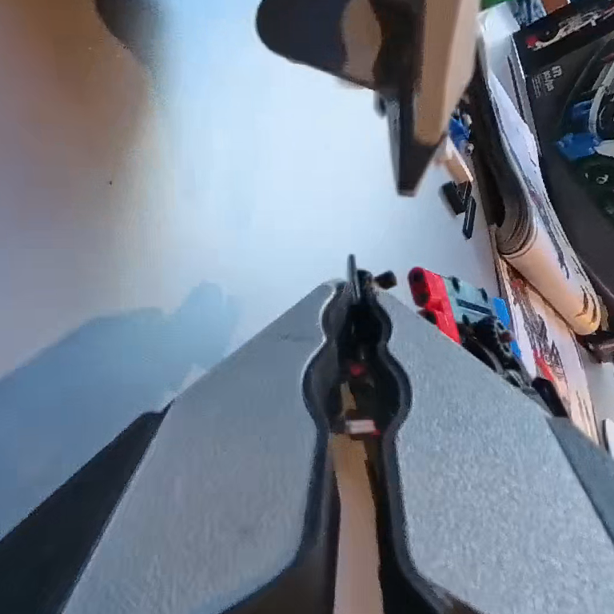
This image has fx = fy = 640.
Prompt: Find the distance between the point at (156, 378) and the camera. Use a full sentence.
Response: The point at (156, 378) lies at roughly 7.1 in from the camera.

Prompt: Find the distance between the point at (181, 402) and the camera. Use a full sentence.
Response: The point at (181, 402) lies at roughly 3.9 in from the camera.

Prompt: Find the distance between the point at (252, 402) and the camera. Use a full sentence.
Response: The point at (252, 402) lies at roughly 3.9 in from the camera.

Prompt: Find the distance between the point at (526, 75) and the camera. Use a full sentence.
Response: The point at (526, 75) lies at roughly 32.7 in from the camera.

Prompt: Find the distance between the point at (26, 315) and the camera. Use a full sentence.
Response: The point at (26, 315) lies at roughly 6.2 in from the camera.

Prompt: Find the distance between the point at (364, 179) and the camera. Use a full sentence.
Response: The point at (364, 179) lies at roughly 13.3 in from the camera.

